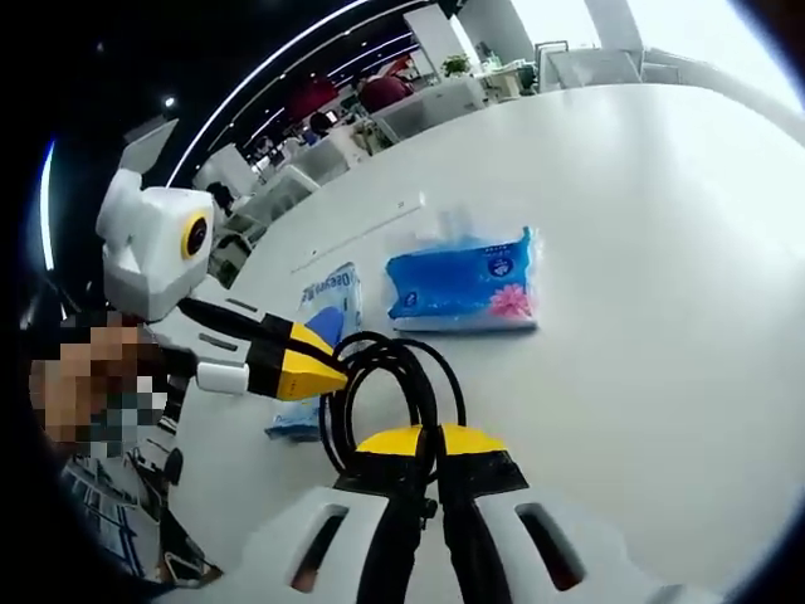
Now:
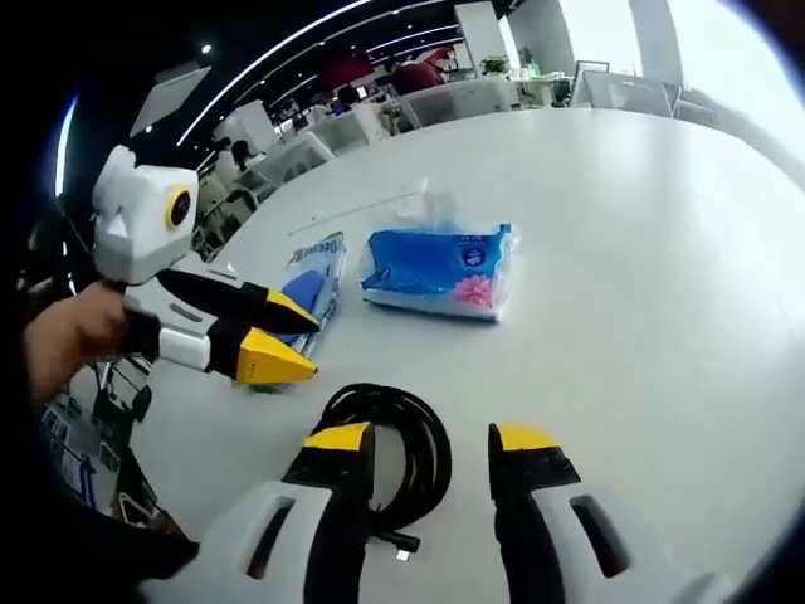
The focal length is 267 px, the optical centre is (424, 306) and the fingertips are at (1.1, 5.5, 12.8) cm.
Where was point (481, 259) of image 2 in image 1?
[508, 268]
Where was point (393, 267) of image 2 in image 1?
[418, 291]
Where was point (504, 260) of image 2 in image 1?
[533, 265]
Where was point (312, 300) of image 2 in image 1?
[337, 337]
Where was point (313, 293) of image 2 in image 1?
[336, 331]
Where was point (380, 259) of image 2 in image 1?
[402, 285]
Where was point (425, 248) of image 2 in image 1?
[450, 266]
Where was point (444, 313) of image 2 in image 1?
[482, 330]
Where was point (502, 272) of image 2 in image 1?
[532, 278]
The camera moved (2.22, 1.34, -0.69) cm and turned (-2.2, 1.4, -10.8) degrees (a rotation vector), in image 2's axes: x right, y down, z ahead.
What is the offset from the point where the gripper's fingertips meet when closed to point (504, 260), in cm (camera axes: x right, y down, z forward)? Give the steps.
Match in image 1: (533, 265)
Lens distortion: too large to triangulate
Depth ≈ 22.0 cm
Right of the camera ≈ 6.9 cm
Down from the camera ≈ -4.0 cm
Offset = (right, down, depth) - fingertips = (6.9, -4.0, 22.0) - (1.1, 5.5, 12.8) = (5.8, -9.5, 9.2) cm
Between the fingers? no
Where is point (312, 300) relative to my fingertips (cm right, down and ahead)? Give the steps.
Match in image 1: (337, 337)
Lens distortion: too large to triangulate
Depth ≈ 30.3 cm
Right of the camera ≈ -13.6 cm
Down from the camera ≈ -0.8 cm
Offset = (right, down, depth) - fingertips = (-13.6, -0.8, 30.3) - (1.1, 5.5, 12.8) = (-14.7, -6.3, 17.5) cm
Between the fingers? no
